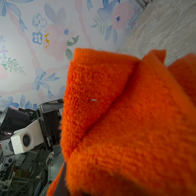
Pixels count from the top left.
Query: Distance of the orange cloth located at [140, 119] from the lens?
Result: about 2.5in
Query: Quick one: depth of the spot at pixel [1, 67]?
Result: about 21.5in
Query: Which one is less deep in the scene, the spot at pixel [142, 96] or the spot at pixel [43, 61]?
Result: the spot at pixel [142, 96]
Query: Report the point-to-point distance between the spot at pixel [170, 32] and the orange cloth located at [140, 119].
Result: about 21.5in
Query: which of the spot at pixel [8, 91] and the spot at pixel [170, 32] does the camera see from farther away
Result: the spot at pixel [8, 91]
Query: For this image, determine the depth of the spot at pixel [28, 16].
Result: about 20.4in
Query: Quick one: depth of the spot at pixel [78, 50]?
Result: about 2.5in
